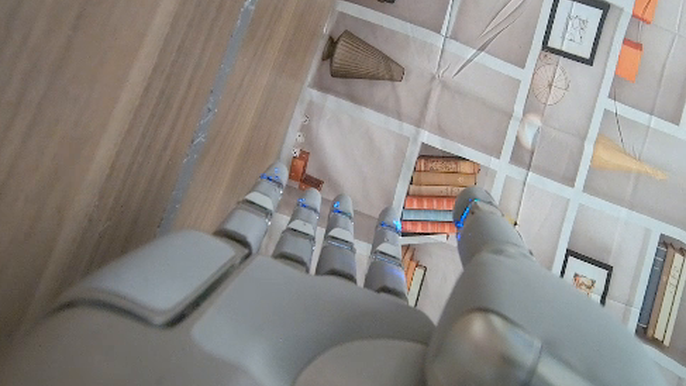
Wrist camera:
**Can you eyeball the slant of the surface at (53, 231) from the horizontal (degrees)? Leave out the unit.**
0

